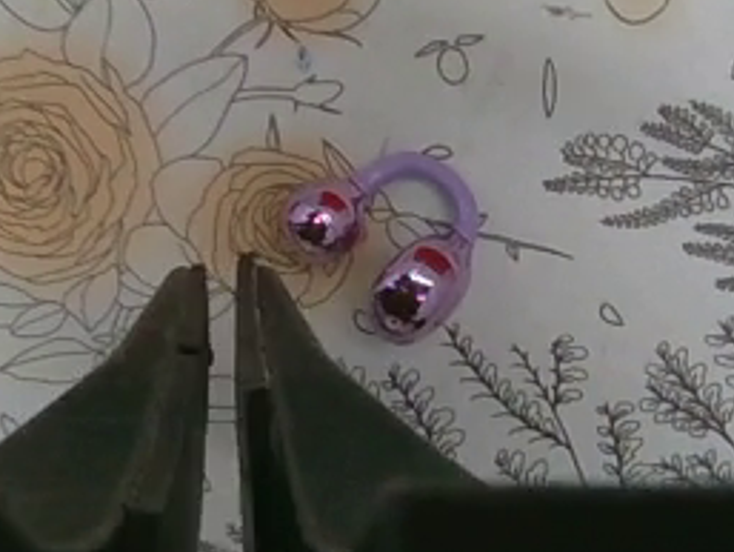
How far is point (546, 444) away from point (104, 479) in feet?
0.38

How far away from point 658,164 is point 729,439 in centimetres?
4.4

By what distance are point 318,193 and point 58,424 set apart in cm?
9.0

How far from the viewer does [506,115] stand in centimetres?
17.2

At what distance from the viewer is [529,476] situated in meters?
0.19

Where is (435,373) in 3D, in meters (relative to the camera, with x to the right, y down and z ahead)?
(0.010, 0.015, 0.184)

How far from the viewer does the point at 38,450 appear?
0.284 ft

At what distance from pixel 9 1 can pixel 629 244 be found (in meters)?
0.10

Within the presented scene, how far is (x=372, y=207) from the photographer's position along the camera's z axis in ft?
0.58

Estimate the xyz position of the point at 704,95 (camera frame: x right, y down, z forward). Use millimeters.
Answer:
(49, -26, 168)

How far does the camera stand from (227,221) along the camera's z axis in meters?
0.18

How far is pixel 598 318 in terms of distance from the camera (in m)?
0.18

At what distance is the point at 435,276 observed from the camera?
0.575 feet

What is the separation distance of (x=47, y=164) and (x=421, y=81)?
0.06 metres

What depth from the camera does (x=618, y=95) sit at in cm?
16.9

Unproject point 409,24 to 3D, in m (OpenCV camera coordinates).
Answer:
(0.006, -0.038, 0.169)

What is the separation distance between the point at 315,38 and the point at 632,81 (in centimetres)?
4.7

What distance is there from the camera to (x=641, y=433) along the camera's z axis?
18.3 cm
